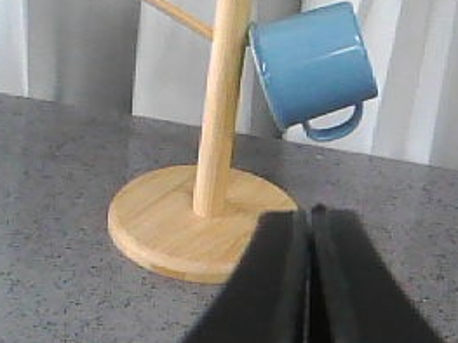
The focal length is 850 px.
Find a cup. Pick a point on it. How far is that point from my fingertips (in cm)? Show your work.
Where the fingertips would meet: at (323, 298), depth ≈ 11.7 cm
Cup: at (309, 54), depth ≈ 51.8 cm
Ahead = object depth - fingertip depth = 51.8 - 11.7 = 40.1 cm
Right of the fingertips ≈ -0.6 cm
Down from the fingertips ≈ -3.9 cm
Total distance = √(ahead² + right² + down²) = √(40.1² + (-0.6)² + (-3.9)²) = 40.3 cm
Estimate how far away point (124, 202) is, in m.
0.58
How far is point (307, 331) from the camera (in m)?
0.10
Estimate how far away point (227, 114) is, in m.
0.56
